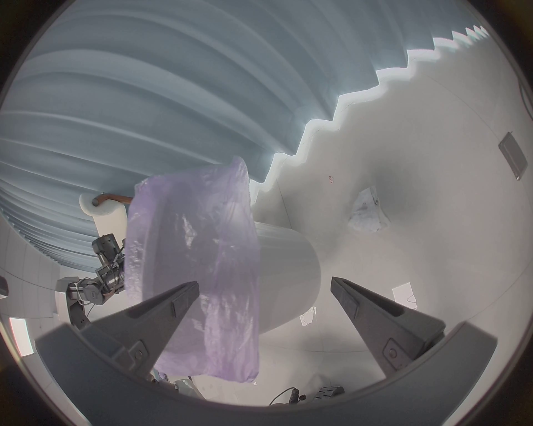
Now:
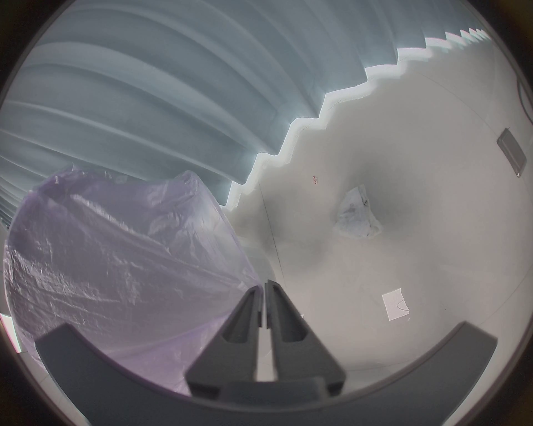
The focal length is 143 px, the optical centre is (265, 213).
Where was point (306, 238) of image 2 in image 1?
[323, 232]
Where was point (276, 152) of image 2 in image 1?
[294, 153]
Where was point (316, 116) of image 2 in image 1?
[331, 118]
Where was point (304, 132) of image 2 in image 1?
[319, 133]
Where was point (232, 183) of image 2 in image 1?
[251, 181]
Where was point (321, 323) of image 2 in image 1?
[336, 308]
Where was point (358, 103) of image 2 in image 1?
[370, 105]
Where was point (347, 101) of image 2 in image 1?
[360, 103]
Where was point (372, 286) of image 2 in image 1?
[381, 275]
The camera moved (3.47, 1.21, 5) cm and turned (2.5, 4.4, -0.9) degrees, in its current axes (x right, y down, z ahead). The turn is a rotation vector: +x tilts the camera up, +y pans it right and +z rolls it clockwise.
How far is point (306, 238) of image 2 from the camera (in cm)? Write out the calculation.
Same point in image 1: (323, 232)
Lens distortion: small
Corrected for the turn = (323, 232) rotated by (-2.5, -4.4, 0.9) degrees = (311, 239)
Parallax in x = 311 - 306 = 5 px, too small to triangulate
Depth ≈ 42.1 cm
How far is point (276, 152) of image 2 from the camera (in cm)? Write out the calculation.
Same point in image 1: (294, 153)
Lens distortion: small
Corrected for the turn = (294, 153) rotated by (-2.5, -4.4, 0.9) degrees = (283, 161)
Parallax in y = 161 - 152 = 9 px, too small to triangulate
Depth ≈ 54.3 cm
